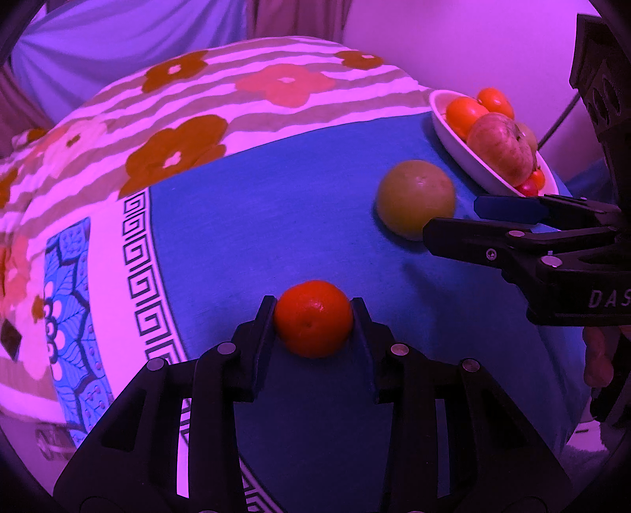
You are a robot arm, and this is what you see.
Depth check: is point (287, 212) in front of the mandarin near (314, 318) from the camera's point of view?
nope
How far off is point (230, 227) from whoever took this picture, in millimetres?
150 mm
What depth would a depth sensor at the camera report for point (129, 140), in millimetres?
450 mm
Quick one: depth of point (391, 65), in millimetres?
700 mm
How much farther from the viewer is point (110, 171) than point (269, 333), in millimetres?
306 mm
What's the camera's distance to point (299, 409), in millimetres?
102 mm
